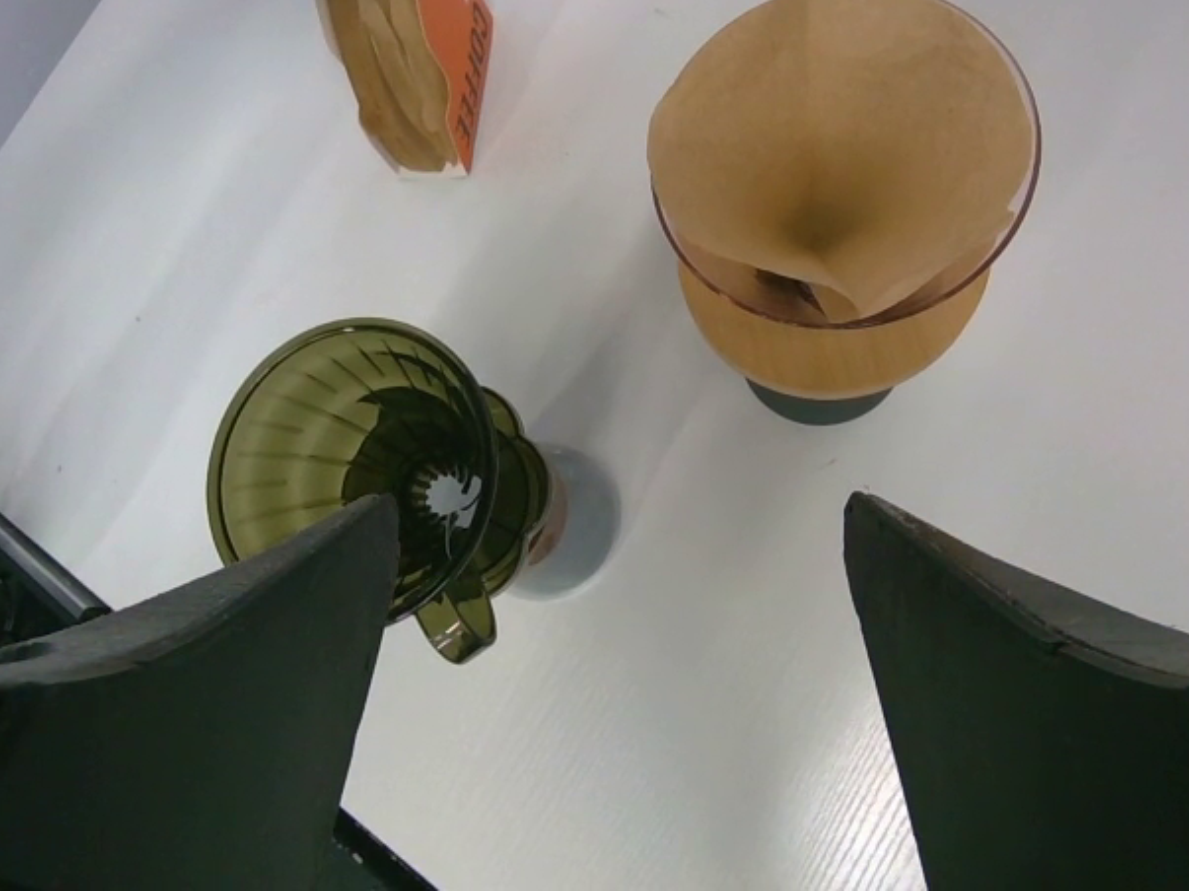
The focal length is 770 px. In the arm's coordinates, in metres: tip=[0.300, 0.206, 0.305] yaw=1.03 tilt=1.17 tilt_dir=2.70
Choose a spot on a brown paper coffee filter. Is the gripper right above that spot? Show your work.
Brown paper coffee filter: at (844, 137)
Where the gripper would land: (743, 590)
Error right in the image ≈ 0.057 m
Error up in the image ≈ 0.146 m
Image right, in the arm's axes = (cos(yaw), sin(yaw)) = (cos(1.03), sin(1.03)) = (0.515, 0.857)
Image up, in the arm's axes = (-sin(yaw), cos(yaw)) = (-0.857, 0.515)
Move = error right × image right + error up × image up = 0.057 × (0.515, 0.857) + 0.146 × (-0.857, 0.515) = (-0.096, 0.124) m
Target = tip + move = (0.300, 0.206) + (-0.096, 0.124) = (0.204, 0.330) m
Length of the move = √((-0.096)² + 0.124²) = 0.157 m
Lined up (within 0.02 m)? 0.157 ≥ 0.02, so no
